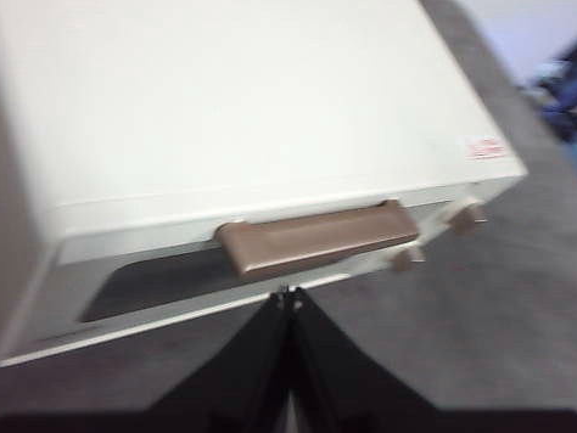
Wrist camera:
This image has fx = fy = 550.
[request] Which sits in front relative to the camera, the oven at [231, 110] or the point at [374, 301]?
[reply] Going with the oven at [231, 110].
[request] How far does the point at [134, 185] sit from the oven at [231, 110]? Roughly is fine.
[reply] 8 cm
[request] The point at [423, 15] or the point at [134, 185], farther from camera?
[reply] The point at [423, 15] is the farther one.
